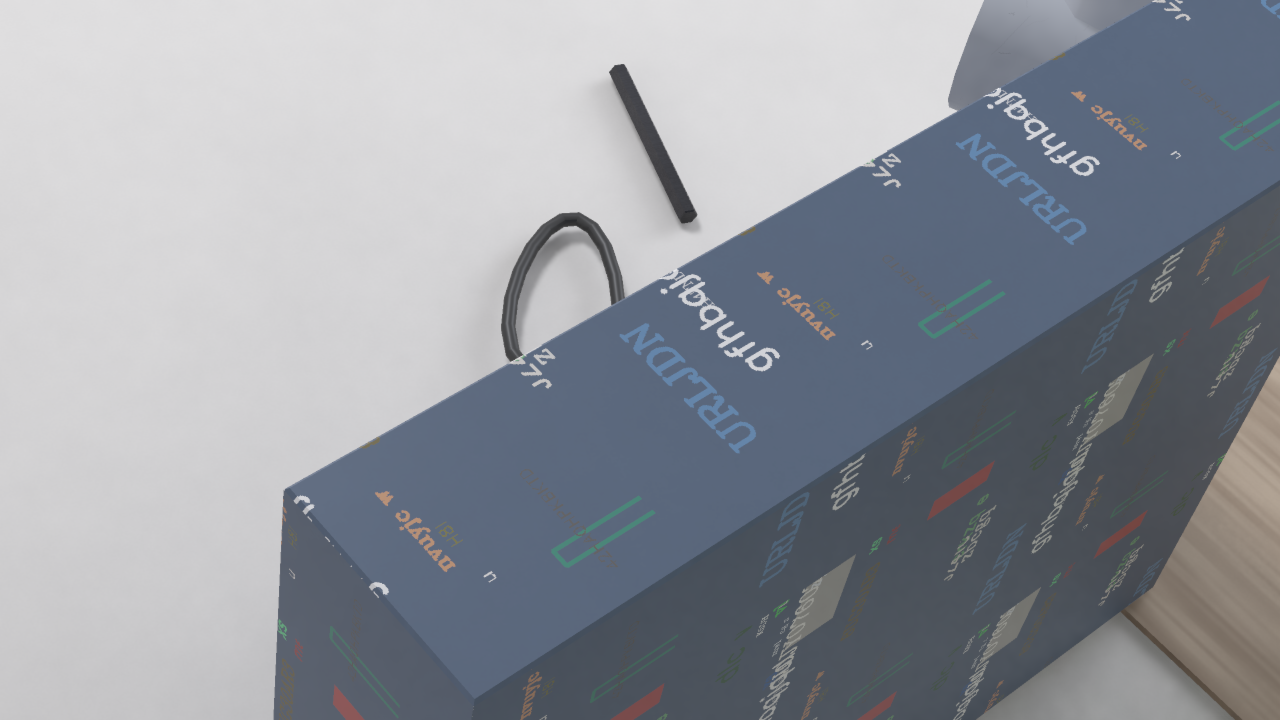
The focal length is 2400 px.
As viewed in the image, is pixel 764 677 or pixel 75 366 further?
pixel 75 366

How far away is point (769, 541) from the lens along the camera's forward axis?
1.539 feet

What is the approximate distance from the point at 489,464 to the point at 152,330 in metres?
0.307

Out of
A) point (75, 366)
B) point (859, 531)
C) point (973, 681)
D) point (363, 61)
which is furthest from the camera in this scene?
point (363, 61)

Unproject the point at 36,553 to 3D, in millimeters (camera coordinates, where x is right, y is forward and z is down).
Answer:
(-171, 681, 55)

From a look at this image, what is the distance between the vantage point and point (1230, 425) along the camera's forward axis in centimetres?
65.4

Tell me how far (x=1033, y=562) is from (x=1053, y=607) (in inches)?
1.99

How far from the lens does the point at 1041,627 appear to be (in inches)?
26.17

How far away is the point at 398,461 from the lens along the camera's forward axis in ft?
1.490

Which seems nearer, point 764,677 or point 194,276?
point 764,677

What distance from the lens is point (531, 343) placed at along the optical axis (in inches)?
29.72

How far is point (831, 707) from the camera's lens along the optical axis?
1.894ft

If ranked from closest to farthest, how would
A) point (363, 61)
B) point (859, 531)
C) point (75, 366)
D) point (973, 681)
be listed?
1. point (859, 531)
2. point (973, 681)
3. point (75, 366)
4. point (363, 61)

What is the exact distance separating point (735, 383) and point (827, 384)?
0.019m

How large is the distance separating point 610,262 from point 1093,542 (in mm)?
202

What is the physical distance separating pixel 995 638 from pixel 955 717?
3.9 centimetres

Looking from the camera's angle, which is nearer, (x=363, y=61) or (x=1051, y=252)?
(x=1051, y=252)

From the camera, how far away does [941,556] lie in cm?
55.4

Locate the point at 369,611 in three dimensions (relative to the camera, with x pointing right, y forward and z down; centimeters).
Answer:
(-5.0, 44.1, 4.6)

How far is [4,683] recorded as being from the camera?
65.3 cm

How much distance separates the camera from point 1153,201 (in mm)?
527

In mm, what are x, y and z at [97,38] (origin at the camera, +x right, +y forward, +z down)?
(-183, 812, -109)

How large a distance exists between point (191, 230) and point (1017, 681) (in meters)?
0.294
